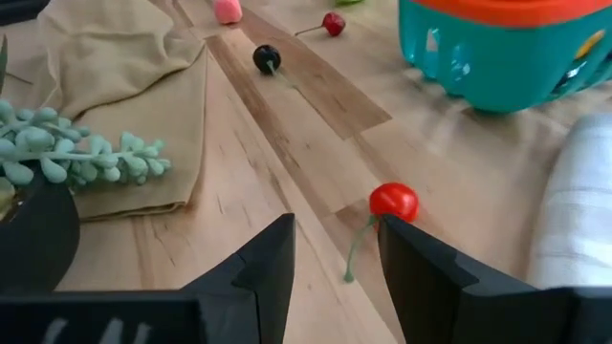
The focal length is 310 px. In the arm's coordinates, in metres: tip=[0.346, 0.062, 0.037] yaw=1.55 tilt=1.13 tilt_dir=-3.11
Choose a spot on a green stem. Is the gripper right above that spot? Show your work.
Green stem: at (349, 277)
Spot straight below the gripper: (346, 285)
Gap right in the picture: about 0.002 m
Gap up in the picture: about 0.004 m
Picture right, in the arm's axes = (cos(yaw), sin(yaw)) = (cos(1.55), sin(1.55)) = (0.021, 1.000)
Picture up, in the arm's axes = (-sin(yaw), cos(yaw)) = (-1.000, 0.021)
Move = gap right * picture right + gap up * picture up = 0.002 * (0.021, 1.000) + 0.004 * (-1.000, 0.021) = (-0.004, 0.002) m
Goal = tip + move = (0.346, 0.062) + (-0.004, 0.002) = (0.342, 0.064) m
Length of the move = sqrt((-0.004)^2 + 0.002^2) = 0.004 m
Lined up (within 0.02 m)? 0.004 < 0.02, so yes
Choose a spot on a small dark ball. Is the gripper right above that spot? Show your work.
Small dark ball: at (266, 55)
Spot straight below the gripper: (346, 285)
Gap right in the picture: about -0.054 m
Gap up in the picture: about 0.195 m
Picture right, in the arm's axes = (cos(yaw), sin(yaw)) = (cos(1.55), sin(1.55)) = (0.021, 1.000)
Picture up, in the arm's axes = (-sin(yaw), cos(yaw)) = (-1.000, 0.021)
Move = gap right * picture right + gap up * picture up = -0.054 * (0.021, 1.000) + 0.195 * (-1.000, 0.021) = (-0.196, -0.050) m
Goal = tip + move = (0.346, 0.062) + (-0.196, -0.050) = (0.150, 0.012) m
Length of the move = sqrt((-0.196)^2 + (-0.050)^2) = 0.202 m
Lined up (within 0.02 m)? 0.202 >= 0.02, so no
